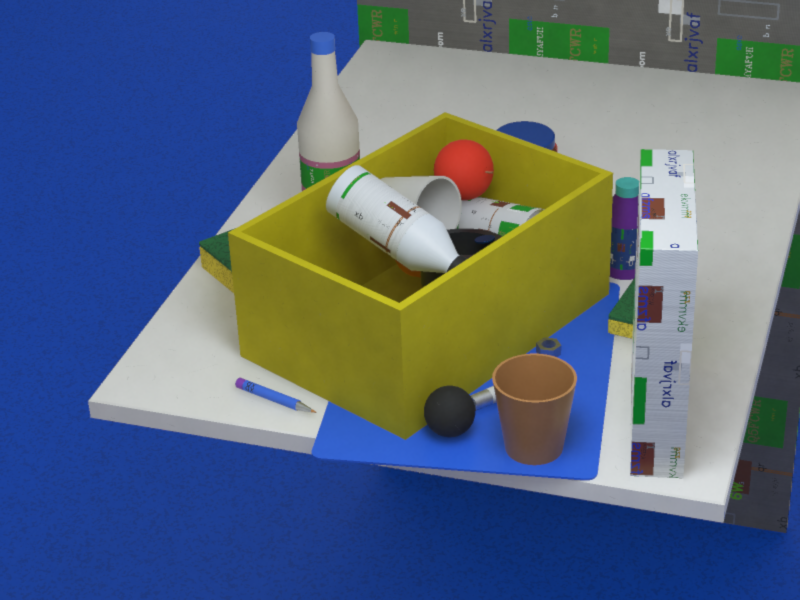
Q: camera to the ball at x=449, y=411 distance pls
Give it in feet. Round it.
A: 6 feet
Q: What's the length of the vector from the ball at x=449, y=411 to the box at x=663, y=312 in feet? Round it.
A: 1 foot
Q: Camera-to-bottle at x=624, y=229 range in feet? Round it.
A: 7 feet
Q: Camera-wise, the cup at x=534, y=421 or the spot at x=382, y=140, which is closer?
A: The cup at x=534, y=421
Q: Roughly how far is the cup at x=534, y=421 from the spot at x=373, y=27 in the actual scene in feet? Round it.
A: 4 feet
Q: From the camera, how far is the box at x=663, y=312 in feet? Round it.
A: 6 feet
